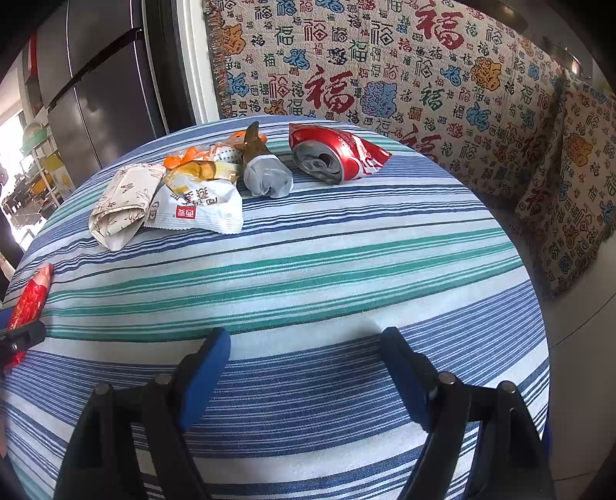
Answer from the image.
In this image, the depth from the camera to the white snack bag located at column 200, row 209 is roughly 153 millimetres.
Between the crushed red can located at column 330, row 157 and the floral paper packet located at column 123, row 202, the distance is 172 millimetres.
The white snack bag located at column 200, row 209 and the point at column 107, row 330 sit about 111 millimetres from each other.
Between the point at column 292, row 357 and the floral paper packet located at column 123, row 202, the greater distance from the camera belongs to the floral paper packet located at column 123, row 202.
